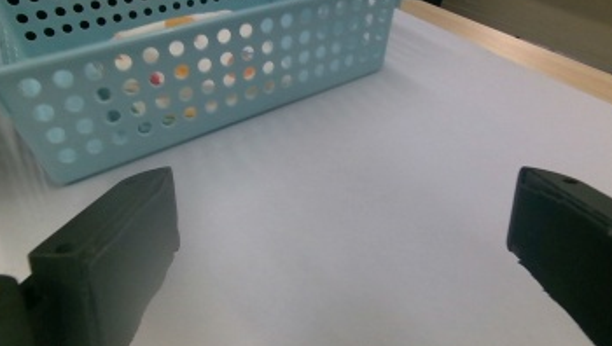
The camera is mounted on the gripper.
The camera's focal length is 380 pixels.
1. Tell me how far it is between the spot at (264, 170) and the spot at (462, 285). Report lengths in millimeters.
I'd say 133 mm.
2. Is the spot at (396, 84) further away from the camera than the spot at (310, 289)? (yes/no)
Yes.
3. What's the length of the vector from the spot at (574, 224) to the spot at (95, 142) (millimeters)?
Somewhere around 234 mm.
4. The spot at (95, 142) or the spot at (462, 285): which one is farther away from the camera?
The spot at (95, 142) is the more distant one.
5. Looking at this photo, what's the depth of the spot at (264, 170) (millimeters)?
Looks like 248 mm.
